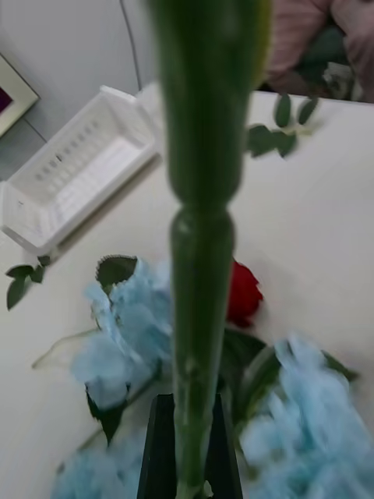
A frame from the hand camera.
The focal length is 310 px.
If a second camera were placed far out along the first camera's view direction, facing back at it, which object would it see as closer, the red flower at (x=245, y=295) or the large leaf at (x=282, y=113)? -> The large leaf
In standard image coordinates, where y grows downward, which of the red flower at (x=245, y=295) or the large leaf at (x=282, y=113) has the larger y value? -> The red flower
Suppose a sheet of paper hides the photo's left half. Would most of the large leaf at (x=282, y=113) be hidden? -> No
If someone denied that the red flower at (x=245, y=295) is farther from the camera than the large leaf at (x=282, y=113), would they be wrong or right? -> Right
